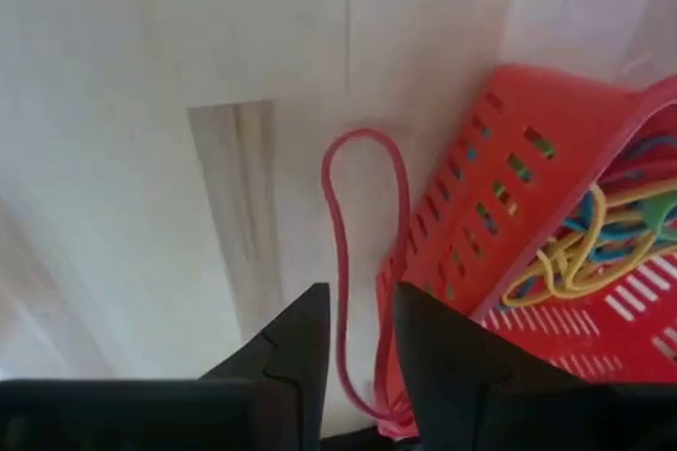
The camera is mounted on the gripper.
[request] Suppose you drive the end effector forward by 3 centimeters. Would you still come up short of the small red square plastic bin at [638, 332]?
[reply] yep
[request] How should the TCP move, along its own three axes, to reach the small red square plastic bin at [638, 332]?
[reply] Move the gripper 11.9 centimeters right, 4.3 centimeters down and 4.5 centimeters forward.
